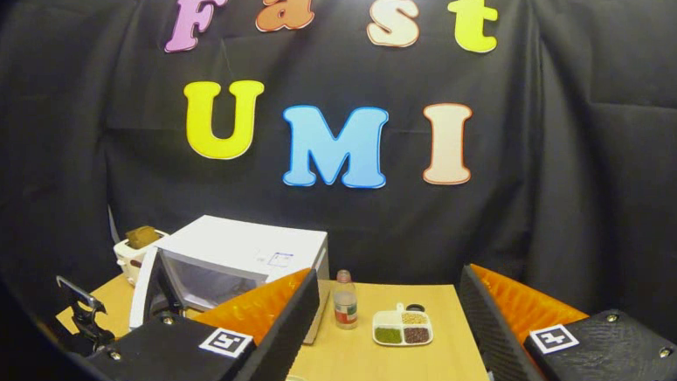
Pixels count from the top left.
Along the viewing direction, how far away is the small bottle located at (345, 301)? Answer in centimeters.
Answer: 64 cm
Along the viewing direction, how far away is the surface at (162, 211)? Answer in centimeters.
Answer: 100 cm
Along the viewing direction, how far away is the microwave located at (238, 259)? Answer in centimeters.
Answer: 60 cm
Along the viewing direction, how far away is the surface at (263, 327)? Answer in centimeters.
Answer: 10 cm
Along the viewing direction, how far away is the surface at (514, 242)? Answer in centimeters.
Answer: 81 cm
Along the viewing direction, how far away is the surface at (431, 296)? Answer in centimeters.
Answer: 78 cm
